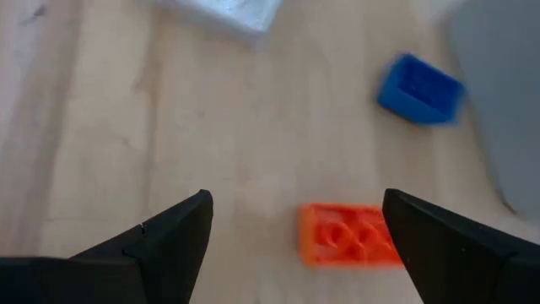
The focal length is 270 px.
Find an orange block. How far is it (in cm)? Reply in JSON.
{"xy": [350, 235], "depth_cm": 14.4}
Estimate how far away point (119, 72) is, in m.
0.161
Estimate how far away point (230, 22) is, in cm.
16.5
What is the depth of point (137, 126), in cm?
15.6
